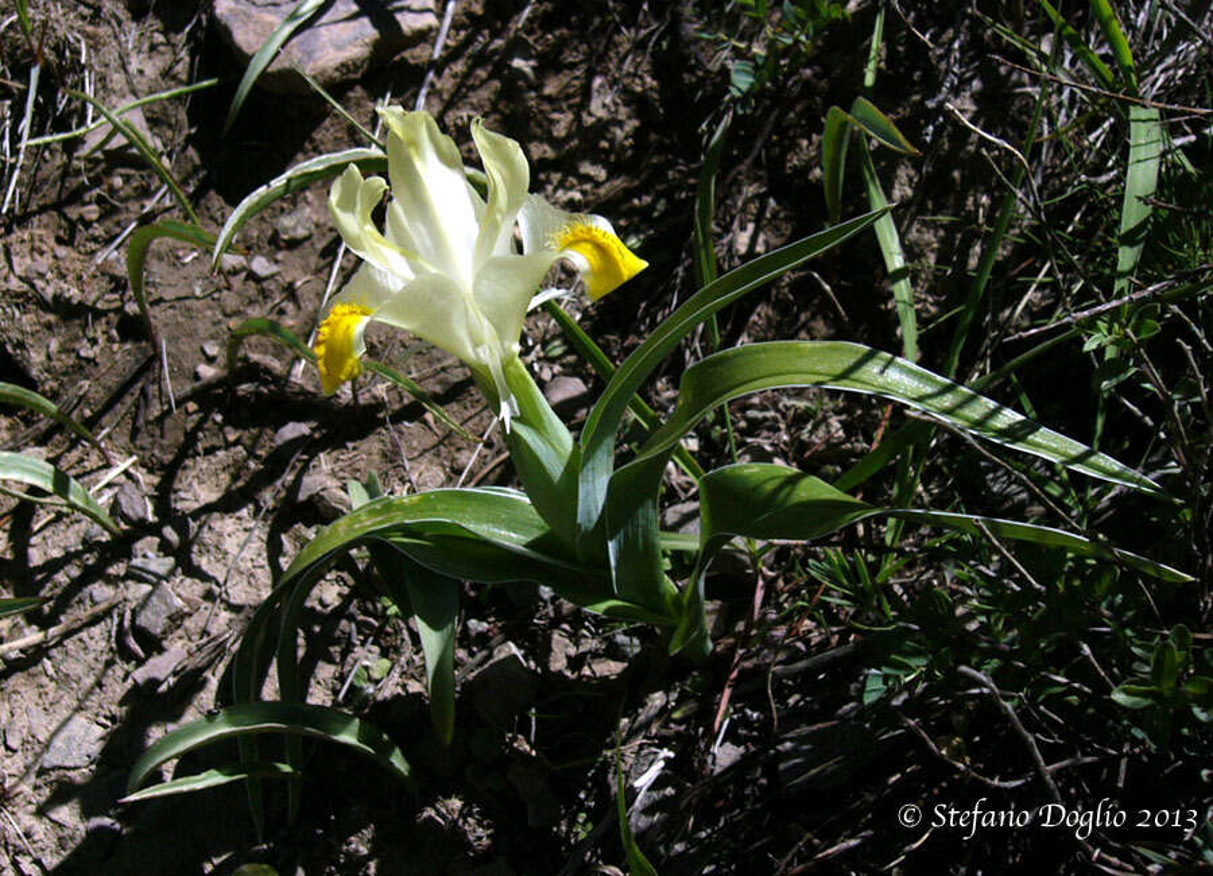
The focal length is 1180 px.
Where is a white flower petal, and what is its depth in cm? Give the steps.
Position in the image: (431, 193)
Edges: (398, 107), (465, 289)
Size in pixels = √((465 − 398)² + (289 − 107)²) = 194 px
True size ≈ 4.2 cm
Distance from the camera = focal length × true size / size in pixels = 1180 × 4.2 / 194 = 25.5 cm
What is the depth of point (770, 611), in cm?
31.1
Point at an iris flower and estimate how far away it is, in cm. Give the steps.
Position in the image: (456, 252)
Edges: (334, 298), (609, 225)
Size in pixels = √((609 − 334)² + (298 − 225)²) = 285 px
True size ≈ 6.2 cm
Distance from the camera = focal length × true size / size in pixels = 1180 × 6.2 / 285 = 25.7 cm
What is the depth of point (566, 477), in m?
0.260
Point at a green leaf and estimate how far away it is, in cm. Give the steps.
Position in the image: (876, 382)
Edges: (686, 369), (1159, 491)
Size in pixels = √((1159 − 686)² + (491 − 369)²) = 488 px
True size ≈ 10.0 cm
Distance from the camera = focal length × true size / size in pixels = 1180 × 10.0 / 488 = 24.2 cm
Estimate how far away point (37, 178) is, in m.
0.382
